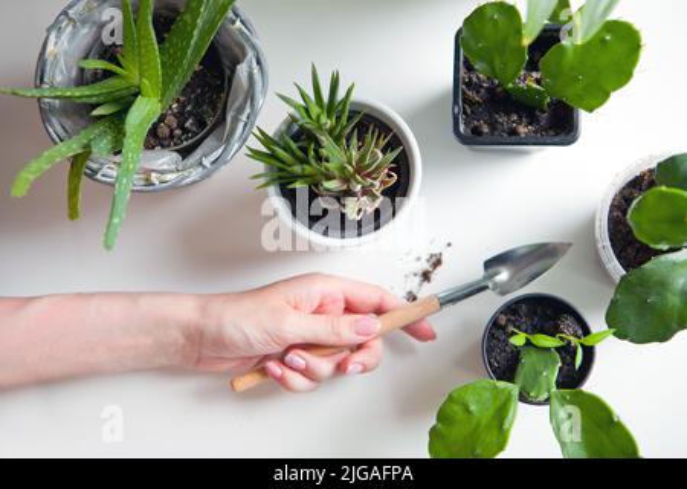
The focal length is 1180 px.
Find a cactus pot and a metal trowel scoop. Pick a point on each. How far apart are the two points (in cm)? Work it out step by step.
Cactus pot: pixel (371, 225), depth ≈ 73.7 cm
Metal trowel scoop: pixel (492, 280), depth ≈ 76.1 cm
Difference in the image plane ≈ 8.6 cm
Depth difference = 76.1 − 73.7 = 2.4 cm
Straight-line distance = √(difference in the image plane² + depth difference²) = √(8.6² + 2.4²) = 8.9 cm
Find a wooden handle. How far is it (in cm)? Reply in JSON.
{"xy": [387, 327], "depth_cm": 74.6}
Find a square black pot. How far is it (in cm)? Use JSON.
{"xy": [507, 139], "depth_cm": 72.0}
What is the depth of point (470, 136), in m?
0.725
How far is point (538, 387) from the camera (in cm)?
71.2
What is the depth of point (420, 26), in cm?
78.2
